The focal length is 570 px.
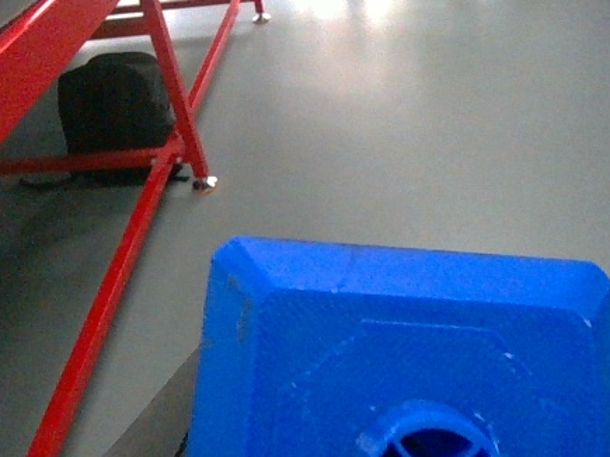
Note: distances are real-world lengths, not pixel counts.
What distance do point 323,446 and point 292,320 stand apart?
15 millimetres

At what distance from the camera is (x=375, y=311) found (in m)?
0.062

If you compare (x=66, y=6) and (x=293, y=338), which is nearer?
(x=293, y=338)

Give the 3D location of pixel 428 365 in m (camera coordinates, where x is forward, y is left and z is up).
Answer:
(0.062, -0.014, -0.015)

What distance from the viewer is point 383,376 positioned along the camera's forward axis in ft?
0.206

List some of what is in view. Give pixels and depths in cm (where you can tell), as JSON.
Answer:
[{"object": "black bag", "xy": [115, 108]}, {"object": "red-framed worktop", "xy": [16, 82], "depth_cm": 85.6}]

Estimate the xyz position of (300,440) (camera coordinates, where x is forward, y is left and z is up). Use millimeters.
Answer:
(63, 0, -23)

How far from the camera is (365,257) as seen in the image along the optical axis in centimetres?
6.7

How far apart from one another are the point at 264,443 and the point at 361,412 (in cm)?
1.1

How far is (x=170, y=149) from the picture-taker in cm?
177.8

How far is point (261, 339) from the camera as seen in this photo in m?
0.062

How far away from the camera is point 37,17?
0.918 metres

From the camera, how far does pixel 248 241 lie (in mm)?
69

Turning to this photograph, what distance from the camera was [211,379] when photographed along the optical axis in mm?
68

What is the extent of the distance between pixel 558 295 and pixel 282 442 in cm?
3.5

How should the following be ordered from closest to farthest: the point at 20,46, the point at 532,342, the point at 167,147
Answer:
the point at 532,342 < the point at 20,46 < the point at 167,147

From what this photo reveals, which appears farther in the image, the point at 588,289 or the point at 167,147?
the point at 167,147
